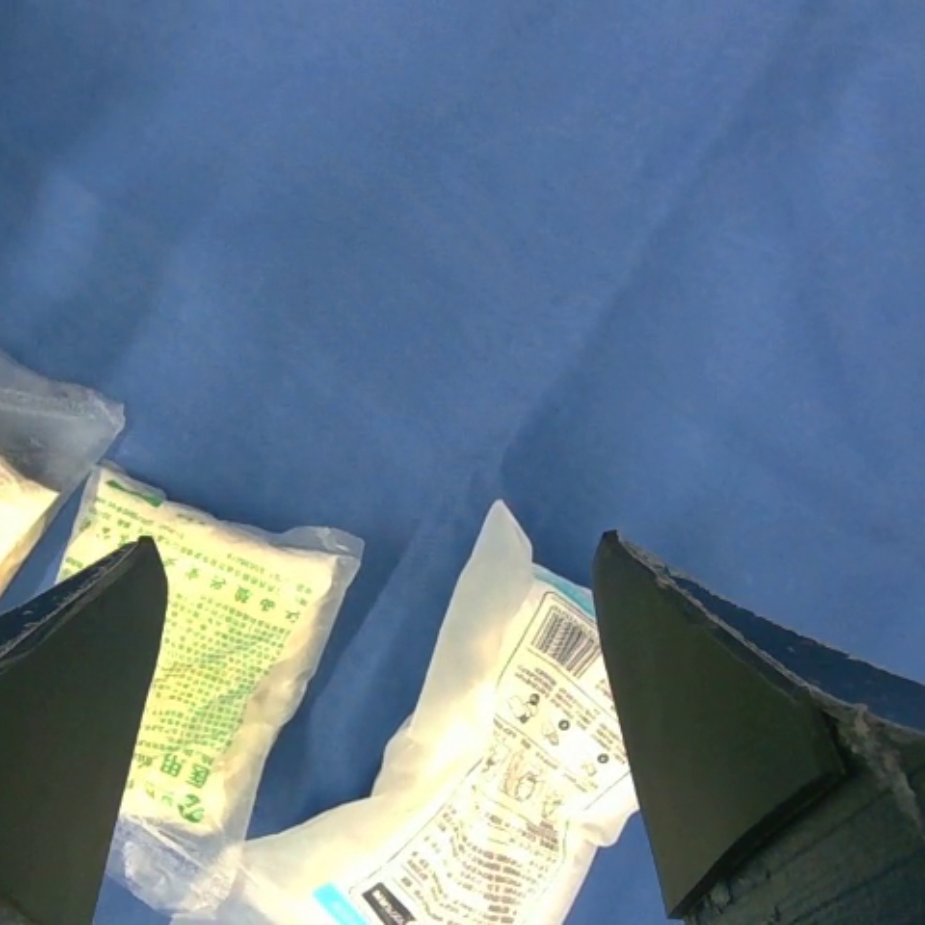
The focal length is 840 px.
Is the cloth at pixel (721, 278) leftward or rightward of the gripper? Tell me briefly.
Measured against the claw, the cloth at pixel (721, 278) lies right.
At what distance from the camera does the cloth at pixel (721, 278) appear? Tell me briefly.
The estimated depth of the cloth at pixel (721, 278) from the camera is 0.279 m.
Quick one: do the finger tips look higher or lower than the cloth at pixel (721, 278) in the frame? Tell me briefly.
In the frame, the finger tips appear lower than the cloth at pixel (721, 278).
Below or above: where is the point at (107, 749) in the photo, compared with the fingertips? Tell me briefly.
In the photo, the point at (107, 749) is below the fingertips.
